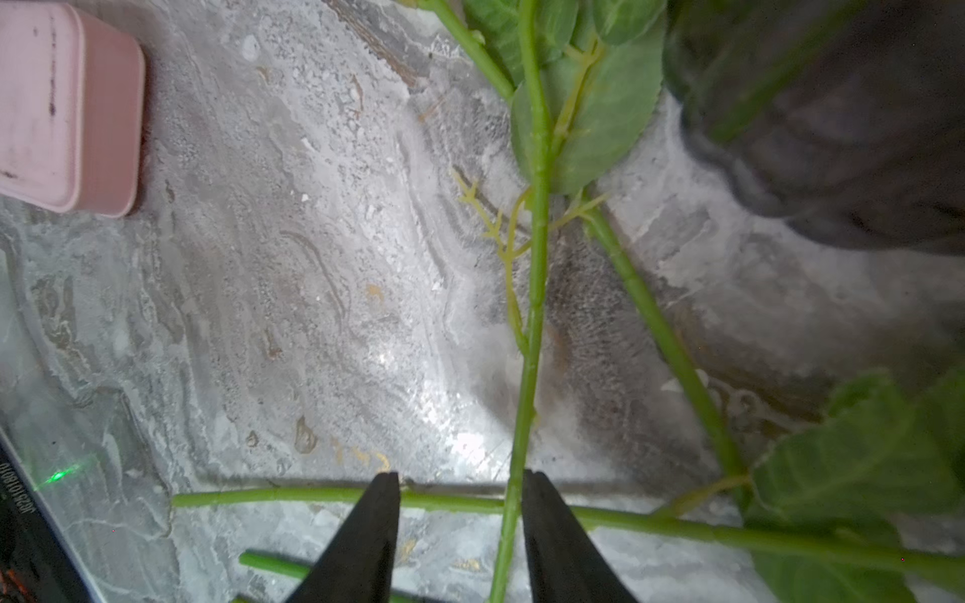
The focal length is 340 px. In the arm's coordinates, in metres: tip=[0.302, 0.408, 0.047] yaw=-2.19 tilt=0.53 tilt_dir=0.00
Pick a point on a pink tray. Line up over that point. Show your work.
Pink tray: pixel (72, 66)
Spot straight below the gripper: (495, 437)
Offset right in the image: about -0.189 m
Offset up in the image: about 0.144 m
Image right, in the arm's axes = (cos(yaw), sin(yaw)) = (cos(-2.19), sin(-2.19)) = (-0.580, -0.814)
Image up, in the arm's axes = (-sin(yaw), cos(yaw)) = (0.814, -0.580)
Move = offset right * image right + offset up * image up = -0.189 * (-0.580, -0.814) + 0.144 * (0.814, -0.580) = (0.227, 0.070) m
Target = tip + move = (0.302, 0.408) + (0.227, 0.070) = (0.529, 0.478) m
Length of the move = sqrt(0.227^2 + 0.070^2) = 0.238 m
Lined up already (within 0.02 m)? 0.238 >= 0.02, so no
